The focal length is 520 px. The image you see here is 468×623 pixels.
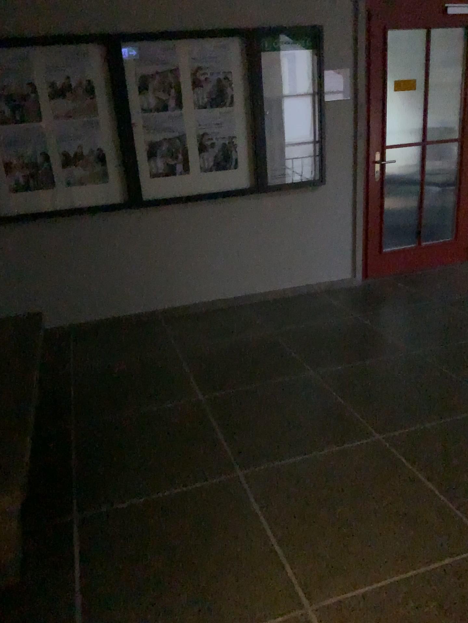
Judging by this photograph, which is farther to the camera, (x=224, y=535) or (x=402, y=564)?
(x=224, y=535)

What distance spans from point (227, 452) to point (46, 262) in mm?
2122

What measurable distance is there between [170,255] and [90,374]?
118 centimetres

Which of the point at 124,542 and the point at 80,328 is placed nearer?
the point at 124,542

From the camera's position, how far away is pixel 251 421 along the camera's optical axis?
2.58m

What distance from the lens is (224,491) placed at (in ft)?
6.86

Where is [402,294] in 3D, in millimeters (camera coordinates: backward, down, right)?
(-4160, -82, 1361)

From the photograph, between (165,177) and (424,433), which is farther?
(165,177)

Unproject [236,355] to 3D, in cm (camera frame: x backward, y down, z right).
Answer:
(-332, 33, 2)

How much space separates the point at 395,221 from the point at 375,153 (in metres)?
0.77

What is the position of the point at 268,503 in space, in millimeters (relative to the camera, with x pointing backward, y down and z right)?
(-2006, 773, 136)

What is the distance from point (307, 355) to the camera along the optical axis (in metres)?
3.25

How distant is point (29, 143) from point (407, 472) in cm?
302

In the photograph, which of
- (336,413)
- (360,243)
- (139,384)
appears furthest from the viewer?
(360,243)

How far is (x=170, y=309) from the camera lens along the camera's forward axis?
13.4 feet

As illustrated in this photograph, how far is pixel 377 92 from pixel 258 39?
107cm

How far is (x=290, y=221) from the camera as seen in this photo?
4.17 meters

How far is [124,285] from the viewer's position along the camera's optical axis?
12.9ft

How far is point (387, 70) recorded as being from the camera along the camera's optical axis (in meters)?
4.17

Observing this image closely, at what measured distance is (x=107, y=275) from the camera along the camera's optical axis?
3.87 meters

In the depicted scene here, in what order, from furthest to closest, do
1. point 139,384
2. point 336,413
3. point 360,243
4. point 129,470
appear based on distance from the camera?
1. point 360,243
2. point 139,384
3. point 336,413
4. point 129,470

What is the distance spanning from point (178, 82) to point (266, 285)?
1.67m

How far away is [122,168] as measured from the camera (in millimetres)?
3635
